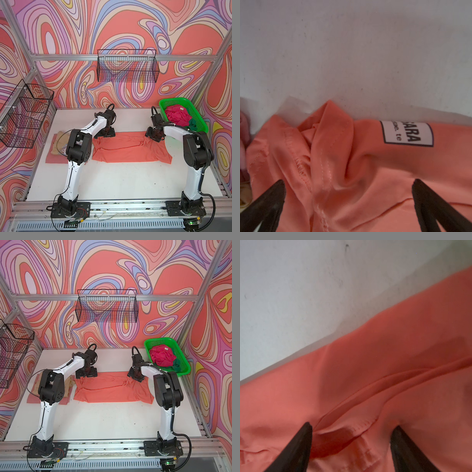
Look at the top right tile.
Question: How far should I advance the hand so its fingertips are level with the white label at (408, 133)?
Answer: It's 0.017 m.

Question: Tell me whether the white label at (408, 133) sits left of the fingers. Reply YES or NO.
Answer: NO

